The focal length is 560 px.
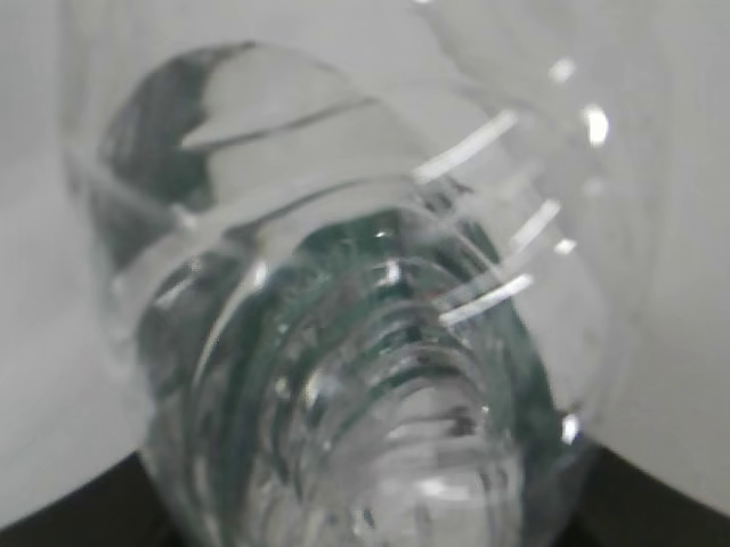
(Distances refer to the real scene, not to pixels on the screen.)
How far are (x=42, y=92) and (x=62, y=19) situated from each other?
4.7 centimetres

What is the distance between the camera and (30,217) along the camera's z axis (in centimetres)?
25.3

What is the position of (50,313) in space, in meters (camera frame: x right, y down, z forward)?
(-0.138, 0.027, 0.245)

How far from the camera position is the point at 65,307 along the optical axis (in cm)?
25.0

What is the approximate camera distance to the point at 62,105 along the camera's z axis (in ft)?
0.916

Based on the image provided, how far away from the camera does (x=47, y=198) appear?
0.855 ft

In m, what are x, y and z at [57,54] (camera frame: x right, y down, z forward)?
(-0.157, -0.101, 0.286)

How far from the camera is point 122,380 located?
0.255m

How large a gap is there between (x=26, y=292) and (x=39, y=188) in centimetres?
5.0

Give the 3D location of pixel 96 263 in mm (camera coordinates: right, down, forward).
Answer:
(-127, 5, 264)

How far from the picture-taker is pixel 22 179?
0.256 meters

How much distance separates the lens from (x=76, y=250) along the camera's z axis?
262 millimetres

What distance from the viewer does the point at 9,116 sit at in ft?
0.859

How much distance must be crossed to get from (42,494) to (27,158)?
14.7 centimetres

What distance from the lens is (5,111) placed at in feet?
0.858

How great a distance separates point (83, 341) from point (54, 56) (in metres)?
0.147
